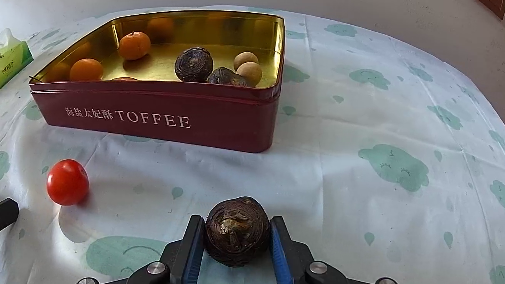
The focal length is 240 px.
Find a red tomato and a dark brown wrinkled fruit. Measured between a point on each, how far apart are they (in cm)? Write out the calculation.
Red tomato: at (67, 178), depth ≈ 12.1 cm
Dark brown wrinkled fruit: at (238, 230), depth ≈ 10.6 cm
Gap in the image plane ≈ 10.8 cm
Depth gap = 12.1 − 10.6 = 1.5 cm
Straight-line distance = √(gap in the image plane² + depth gap²) = √(10.8² + 1.5²) = 10.9 cm
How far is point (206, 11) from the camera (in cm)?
24.6
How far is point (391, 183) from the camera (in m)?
0.148
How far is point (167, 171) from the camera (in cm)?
15.4
